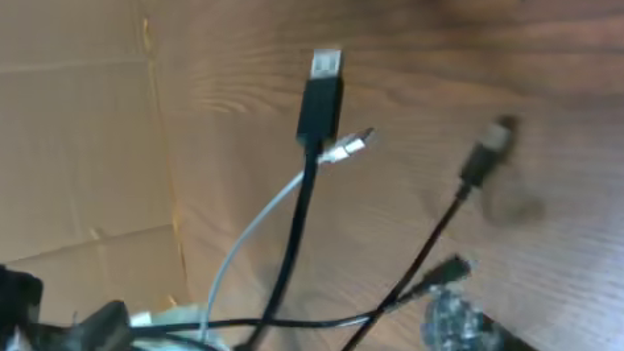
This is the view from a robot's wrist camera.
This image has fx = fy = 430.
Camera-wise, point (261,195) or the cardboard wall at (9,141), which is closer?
point (261,195)
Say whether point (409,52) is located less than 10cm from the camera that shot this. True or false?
false
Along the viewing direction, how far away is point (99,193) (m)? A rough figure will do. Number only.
0.89
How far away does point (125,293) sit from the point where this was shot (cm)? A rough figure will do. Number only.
96
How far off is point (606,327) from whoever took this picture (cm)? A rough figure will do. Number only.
21
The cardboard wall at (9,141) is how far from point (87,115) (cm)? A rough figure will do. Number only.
16
